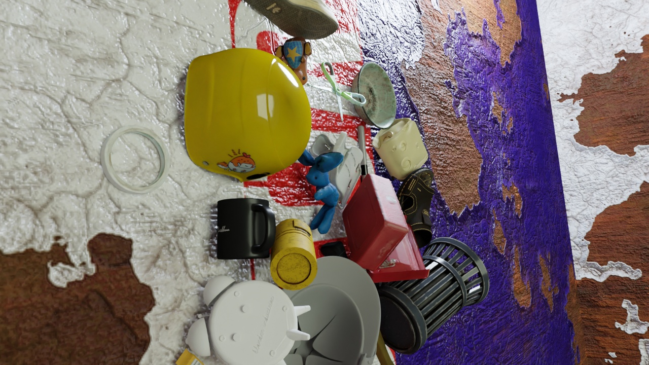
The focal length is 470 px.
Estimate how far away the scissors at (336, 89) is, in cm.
94.4
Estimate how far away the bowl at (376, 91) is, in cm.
107.8
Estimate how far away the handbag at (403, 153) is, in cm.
110.7
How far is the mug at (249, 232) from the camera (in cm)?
69.5
